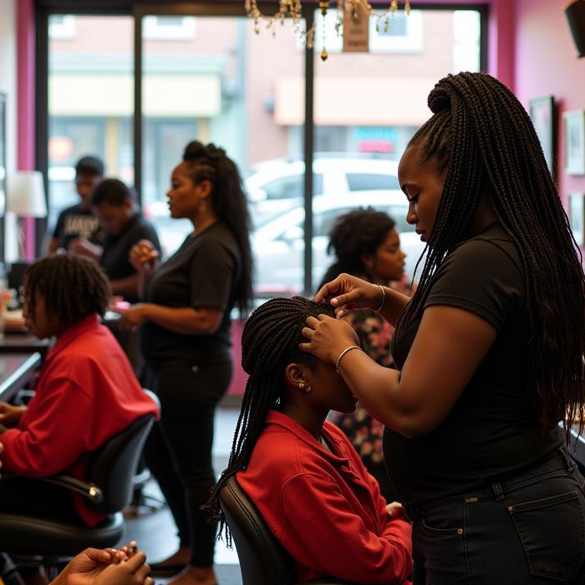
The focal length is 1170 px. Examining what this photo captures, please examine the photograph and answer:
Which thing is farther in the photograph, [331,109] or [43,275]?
[331,109]

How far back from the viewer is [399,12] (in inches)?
290

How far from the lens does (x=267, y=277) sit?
761cm

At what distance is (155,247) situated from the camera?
5473 millimetres

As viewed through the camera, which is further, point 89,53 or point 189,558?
point 89,53

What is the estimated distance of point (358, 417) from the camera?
3.43 m

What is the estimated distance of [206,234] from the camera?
3951mm

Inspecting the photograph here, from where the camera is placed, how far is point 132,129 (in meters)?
7.53

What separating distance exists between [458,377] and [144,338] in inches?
96.9

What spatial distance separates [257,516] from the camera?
84.3 inches

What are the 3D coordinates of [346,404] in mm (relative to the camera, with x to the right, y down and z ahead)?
(104, 215, 2253)

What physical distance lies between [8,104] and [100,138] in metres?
0.82

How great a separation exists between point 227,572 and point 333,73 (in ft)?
13.2

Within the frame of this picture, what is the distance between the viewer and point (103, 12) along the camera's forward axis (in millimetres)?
7400

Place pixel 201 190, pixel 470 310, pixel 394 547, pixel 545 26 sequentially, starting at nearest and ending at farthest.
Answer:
pixel 470 310
pixel 394 547
pixel 201 190
pixel 545 26

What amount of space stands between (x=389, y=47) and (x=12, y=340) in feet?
11.7

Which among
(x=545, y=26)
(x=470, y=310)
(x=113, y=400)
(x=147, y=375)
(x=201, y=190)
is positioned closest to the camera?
(x=470, y=310)

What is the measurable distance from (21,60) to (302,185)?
1.92m

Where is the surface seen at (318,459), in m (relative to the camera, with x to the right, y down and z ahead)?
(0.05, 0.31, 2.18)

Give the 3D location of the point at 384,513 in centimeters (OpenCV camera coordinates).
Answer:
(19, 46, 241)

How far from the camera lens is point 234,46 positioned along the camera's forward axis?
24.7ft

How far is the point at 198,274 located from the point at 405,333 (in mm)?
2095

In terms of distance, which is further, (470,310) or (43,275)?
(43,275)
